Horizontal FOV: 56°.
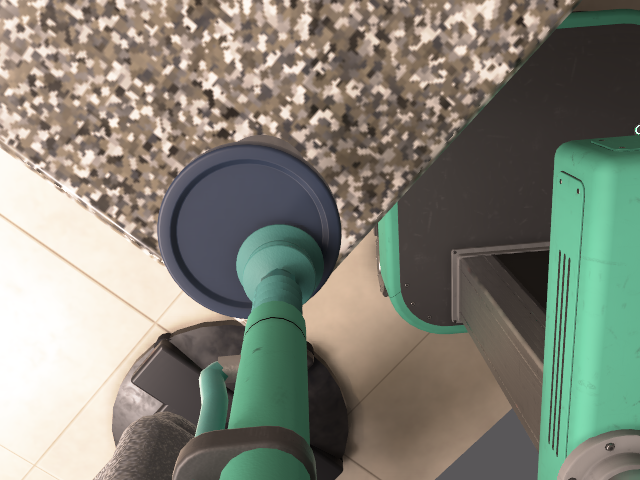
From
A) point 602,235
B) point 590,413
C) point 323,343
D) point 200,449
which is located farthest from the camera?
point 323,343

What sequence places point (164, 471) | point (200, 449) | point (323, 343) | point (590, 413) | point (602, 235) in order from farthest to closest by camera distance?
point (323, 343)
point (164, 471)
point (590, 413)
point (602, 235)
point (200, 449)

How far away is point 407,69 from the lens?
331mm

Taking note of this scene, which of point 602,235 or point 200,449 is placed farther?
point 602,235

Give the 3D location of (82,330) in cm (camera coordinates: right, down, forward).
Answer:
(-53.6, 20.4, 135.9)

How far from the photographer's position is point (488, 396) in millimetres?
1459

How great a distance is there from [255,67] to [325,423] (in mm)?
1214

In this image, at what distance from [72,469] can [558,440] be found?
1.343m

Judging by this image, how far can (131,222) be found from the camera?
35.3 centimetres

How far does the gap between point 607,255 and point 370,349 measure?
1043mm

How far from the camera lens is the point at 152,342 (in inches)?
54.18

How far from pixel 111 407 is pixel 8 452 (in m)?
0.286

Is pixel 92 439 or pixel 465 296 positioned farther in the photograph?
pixel 92 439

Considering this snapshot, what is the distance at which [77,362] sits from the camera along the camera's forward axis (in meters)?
1.385

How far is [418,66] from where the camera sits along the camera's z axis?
331mm

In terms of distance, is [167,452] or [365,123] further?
[167,452]

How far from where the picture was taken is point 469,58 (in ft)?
1.085

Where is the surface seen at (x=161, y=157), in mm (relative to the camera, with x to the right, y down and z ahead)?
(-90, -47, 341)

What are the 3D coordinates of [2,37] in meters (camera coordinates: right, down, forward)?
(-0.168, -0.107, 0.318)

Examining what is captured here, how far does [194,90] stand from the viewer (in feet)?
1.084

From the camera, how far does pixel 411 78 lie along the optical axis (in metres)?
0.333

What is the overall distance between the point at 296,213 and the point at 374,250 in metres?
1.111

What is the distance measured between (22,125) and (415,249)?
2.603 ft
